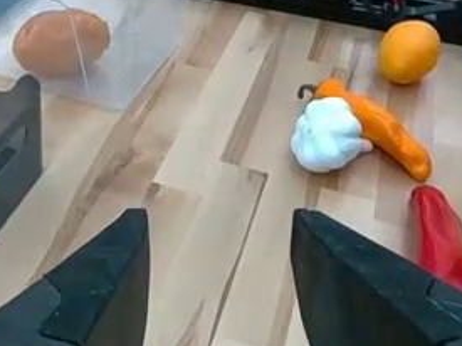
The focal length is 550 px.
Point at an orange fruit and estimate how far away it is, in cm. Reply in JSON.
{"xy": [409, 51], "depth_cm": 52.9}
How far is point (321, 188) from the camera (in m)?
0.443
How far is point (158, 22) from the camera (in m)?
0.518
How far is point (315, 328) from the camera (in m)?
0.093
